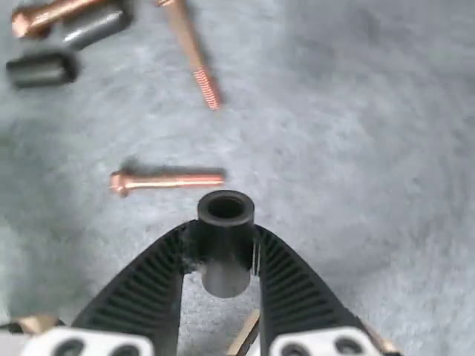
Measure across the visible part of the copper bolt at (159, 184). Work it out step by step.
Real size ≈ 6.7 cm
Edge pixels: (110, 184), (211, 186)
Size in pixels = sqrt((211 - 110)^2 + (186 - 184)^2) = 101 px
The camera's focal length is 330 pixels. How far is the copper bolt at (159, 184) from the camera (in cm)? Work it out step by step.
Depth = focal length * real size / size in pixels = 330 * 6.7 / 101 = 21.9 cm
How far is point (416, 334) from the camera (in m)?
0.273
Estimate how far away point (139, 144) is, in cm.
22.8
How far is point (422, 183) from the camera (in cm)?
23.0
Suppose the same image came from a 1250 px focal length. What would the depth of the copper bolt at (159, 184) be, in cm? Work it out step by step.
Depth = focal length * real size / size in pixels = 1250 * 6.7 / 101 = 82.9 cm
